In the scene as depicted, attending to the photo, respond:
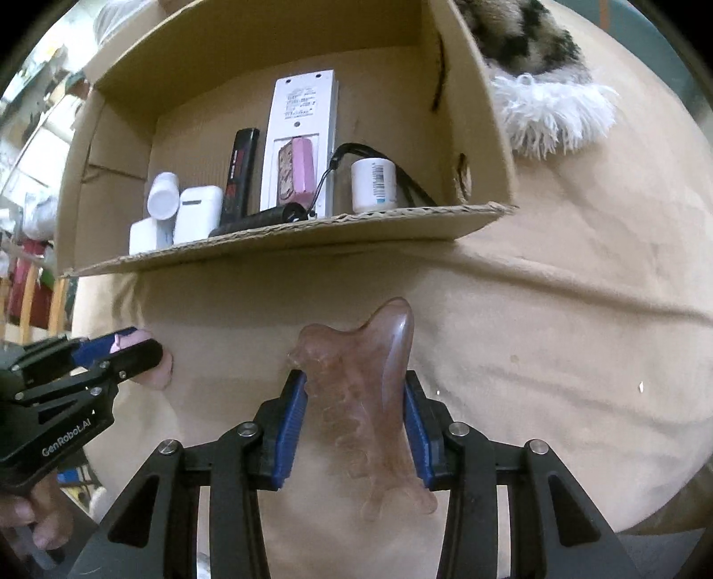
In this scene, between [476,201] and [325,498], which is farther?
[325,498]

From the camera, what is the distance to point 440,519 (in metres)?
0.116

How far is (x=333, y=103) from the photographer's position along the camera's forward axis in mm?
146

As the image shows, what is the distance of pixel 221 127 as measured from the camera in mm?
174

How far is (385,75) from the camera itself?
5.84 inches

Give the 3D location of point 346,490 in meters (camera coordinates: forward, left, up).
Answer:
(0.130, 0.005, -0.102)

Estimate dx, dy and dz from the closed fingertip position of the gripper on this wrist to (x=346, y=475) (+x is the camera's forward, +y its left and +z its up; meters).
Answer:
(0.003, 0.005, -0.056)

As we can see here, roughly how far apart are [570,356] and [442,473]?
11.9 cm

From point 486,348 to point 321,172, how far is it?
13.6 cm

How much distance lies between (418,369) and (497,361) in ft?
0.144

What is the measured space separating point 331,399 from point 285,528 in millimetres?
113

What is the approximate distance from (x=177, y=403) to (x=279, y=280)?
119mm

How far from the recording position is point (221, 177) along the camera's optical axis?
17.7 centimetres

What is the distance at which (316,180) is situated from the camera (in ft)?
0.476

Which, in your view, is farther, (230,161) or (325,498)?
(230,161)

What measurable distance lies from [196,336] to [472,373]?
17.6cm

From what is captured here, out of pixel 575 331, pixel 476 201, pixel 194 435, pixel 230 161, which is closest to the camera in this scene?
pixel 476 201

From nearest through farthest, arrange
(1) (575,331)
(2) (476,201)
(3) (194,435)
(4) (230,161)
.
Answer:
(2) (476,201), (1) (575,331), (3) (194,435), (4) (230,161)

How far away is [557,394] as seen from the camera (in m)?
0.119

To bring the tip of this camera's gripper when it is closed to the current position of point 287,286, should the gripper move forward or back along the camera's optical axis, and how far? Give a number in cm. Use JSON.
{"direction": "forward", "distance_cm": 3.3}

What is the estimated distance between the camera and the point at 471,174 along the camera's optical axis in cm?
9.7

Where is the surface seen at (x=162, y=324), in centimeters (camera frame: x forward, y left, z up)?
(17.6, 15.0, -1.2)

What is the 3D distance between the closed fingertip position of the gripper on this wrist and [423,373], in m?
0.036

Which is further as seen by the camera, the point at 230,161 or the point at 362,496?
the point at 230,161

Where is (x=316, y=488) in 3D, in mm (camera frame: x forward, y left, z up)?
(133, 22, -104)

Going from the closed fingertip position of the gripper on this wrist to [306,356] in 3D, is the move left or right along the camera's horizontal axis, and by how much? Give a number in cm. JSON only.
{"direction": "left", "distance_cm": 2.0}

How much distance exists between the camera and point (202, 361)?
163 mm
